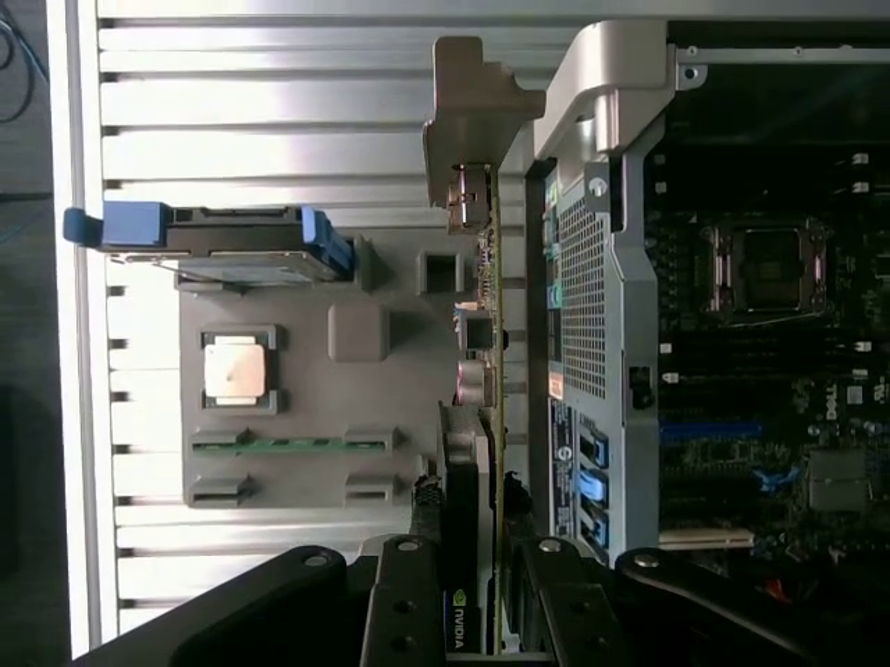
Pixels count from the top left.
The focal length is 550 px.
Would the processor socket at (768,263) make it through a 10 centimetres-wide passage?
yes
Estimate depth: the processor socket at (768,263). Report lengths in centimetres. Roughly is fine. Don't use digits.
forty centimetres
